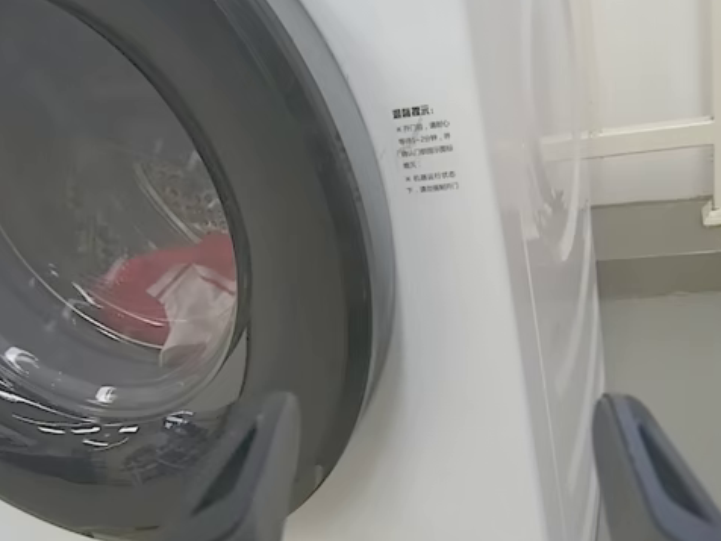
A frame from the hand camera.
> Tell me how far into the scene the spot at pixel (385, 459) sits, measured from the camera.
456 millimeters.
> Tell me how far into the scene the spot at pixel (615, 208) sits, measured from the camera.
1114 millimeters.
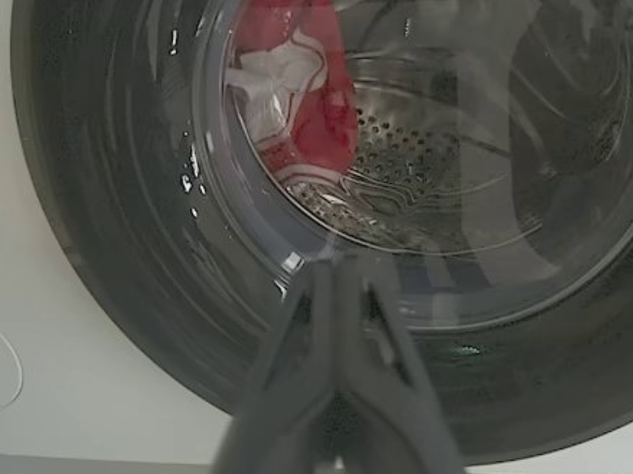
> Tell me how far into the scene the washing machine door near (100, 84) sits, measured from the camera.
374 millimeters.
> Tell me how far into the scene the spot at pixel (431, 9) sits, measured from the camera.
442 millimeters.
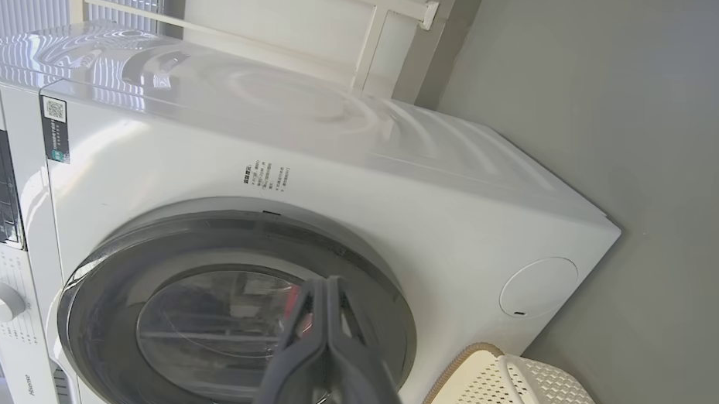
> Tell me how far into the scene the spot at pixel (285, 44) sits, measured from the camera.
983 millimeters.
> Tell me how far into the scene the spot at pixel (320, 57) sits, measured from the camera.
1015 millimeters.
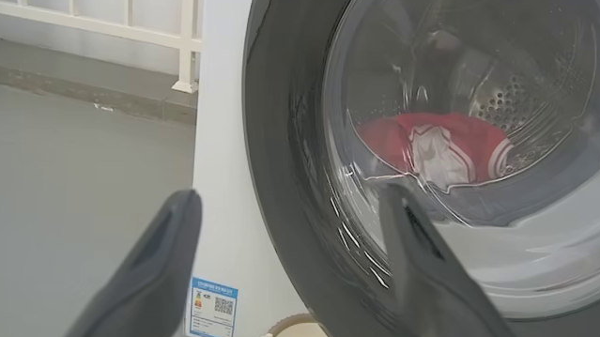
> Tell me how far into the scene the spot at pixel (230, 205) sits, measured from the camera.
548 millimeters.
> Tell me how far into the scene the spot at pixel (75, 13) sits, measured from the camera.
1178 millimeters.
